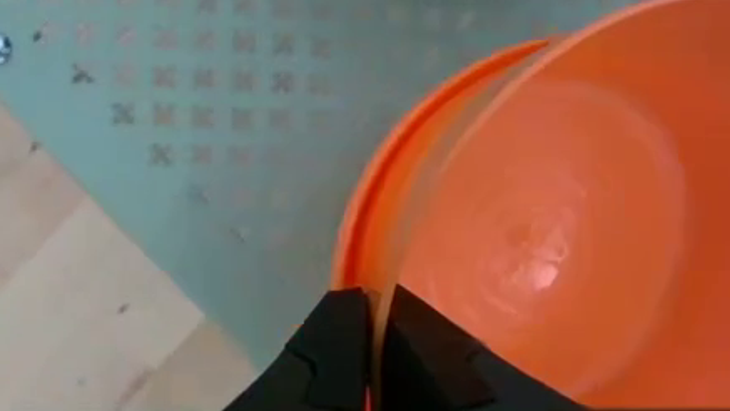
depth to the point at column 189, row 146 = 29.5 cm.
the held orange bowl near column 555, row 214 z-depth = 15.2 cm.
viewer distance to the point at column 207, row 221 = 29.9 cm.
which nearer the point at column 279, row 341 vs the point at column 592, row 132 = The point at column 592, row 132.
